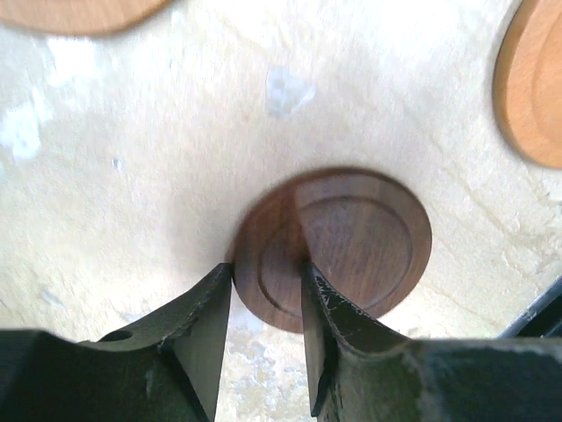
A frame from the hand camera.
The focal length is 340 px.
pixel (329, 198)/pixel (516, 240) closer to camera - pixel (329, 198)
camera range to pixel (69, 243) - 137 millimetres
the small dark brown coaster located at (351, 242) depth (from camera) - 149 millimetres
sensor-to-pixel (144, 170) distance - 125 millimetres
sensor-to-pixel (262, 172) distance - 132 millimetres
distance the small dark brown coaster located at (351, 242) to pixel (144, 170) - 89 millimetres
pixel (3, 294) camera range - 145 millimetres
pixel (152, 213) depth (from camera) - 135 millimetres
